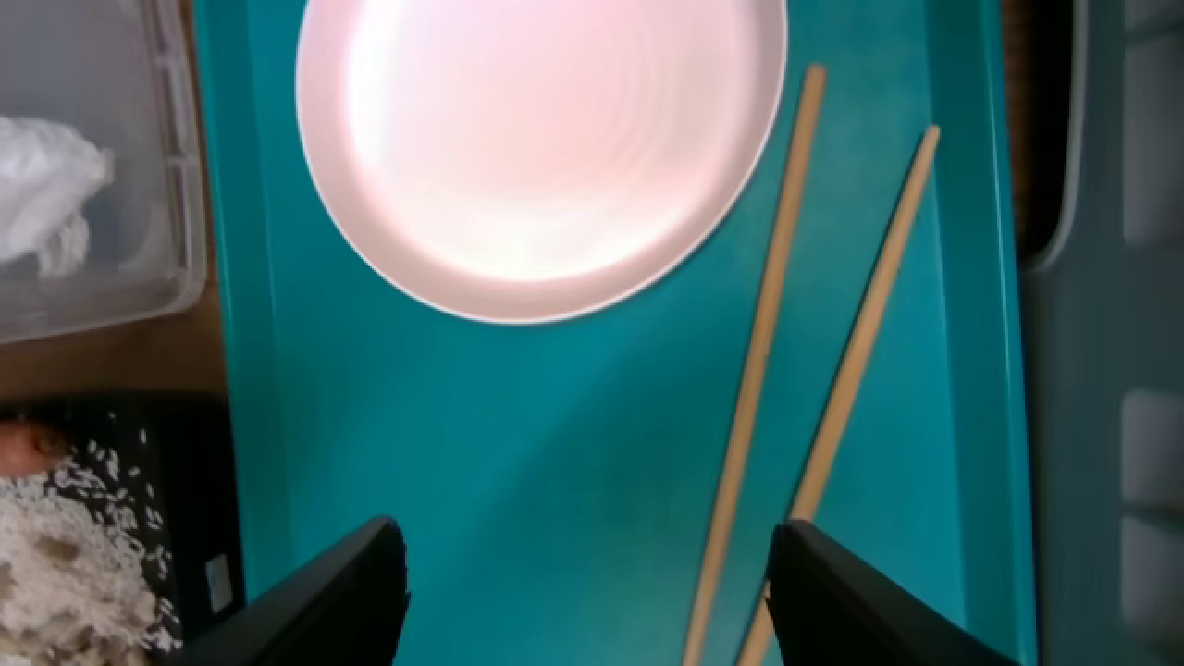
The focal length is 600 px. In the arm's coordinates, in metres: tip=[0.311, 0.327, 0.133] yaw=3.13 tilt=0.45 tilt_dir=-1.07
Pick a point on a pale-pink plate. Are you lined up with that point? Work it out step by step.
Pale-pink plate: at (537, 130)
Where the gripper would land: (670, 408)
Gap right in the picture ≈ -0.052 m
Gap up in the picture ≈ 0.107 m
Picture right, in the arm's axes = (cos(yaw), sin(yaw)) = (cos(3.13), sin(3.13)) = (-1.000, 0.012)
Picture up, in the arm's axes = (-sin(yaw), cos(yaw)) = (-0.012, -1.000)
Move = gap right × picture right + gap up × picture up = -0.052 × (-1.000, 0.012) + 0.107 × (-0.012, -1.000) = (0.051, -0.108) m
Goal = tip + move = (0.311, 0.327) + (0.051, -0.108) = (0.362, 0.219) m
Length of the move = √(0.051² + (-0.108)²) = 0.119 m
Lined up (within 0.02 m)? 0.119 ≥ 0.02, so no
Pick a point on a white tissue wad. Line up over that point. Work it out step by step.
White tissue wad: at (56, 169)
Where the gripper would land: (670, 408)
Gap right in the picture ≈ -0.271 m
Gap up in the picture ≈ 0.099 m
Picture right, in the arm's axes = (cos(yaw), sin(yaw)) = (cos(3.13), sin(3.13)) = (-1.000, 0.012)
Picture up, in the arm's axes = (-sin(yaw), cos(yaw)) = (-0.012, -1.000)
Move = gap right × picture right + gap up × picture up = -0.271 × (-1.000, 0.012) + 0.099 × (-0.012, -1.000) = (0.270, -0.102) m
Goal = tip + move = (0.311, 0.327) + (0.270, -0.102) = (0.581, 0.225) m
Length of the move = √(0.270² + (-0.102)²) = 0.289 m
Already lined up (within 0.02 m)? 0.289 ≥ 0.02, so no
